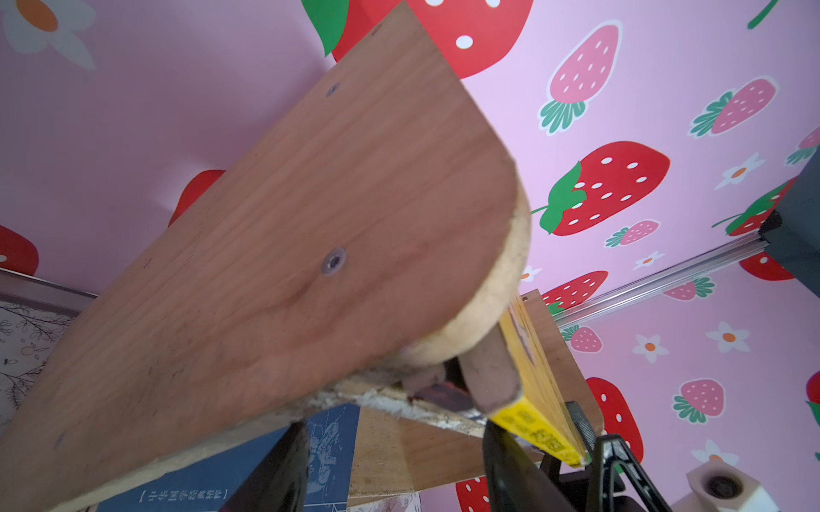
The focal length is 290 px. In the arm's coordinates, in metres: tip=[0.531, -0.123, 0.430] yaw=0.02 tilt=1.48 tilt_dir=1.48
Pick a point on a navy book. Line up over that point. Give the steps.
Navy book: pixel (200, 488)
Spot straight below the gripper: (395, 434)
Gap right in the image ≈ 0.016 m, ignoring height (the point only appears left of the landing spot because of the viewpoint)
Gap up in the image ≈ 0.027 m, ignoring height (the point only appears below the landing spot because of the viewpoint)
Image right, in the arm's axes = (cos(yaw), sin(yaw)) = (cos(0.02), sin(0.02)) = (1.000, 0.020)
Image up, in the arm's axes = (-sin(yaw), cos(yaw)) = (-0.020, 1.000)
Move = gap right · image right + gap up · image up = 0.016 · (1.000, 0.020) + 0.027 · (-0.020, 1.000) = (0.015, 0.027) m
Target = tip + move = (0.531, -0.123) + (0.015, 0.027) = (0.546, -0.096) m
Distance to move = √(0.015² + 0.027²) = 0.031 m
Already lined up (within 0.02 m)? 0.031 ≥ 0.02, so no
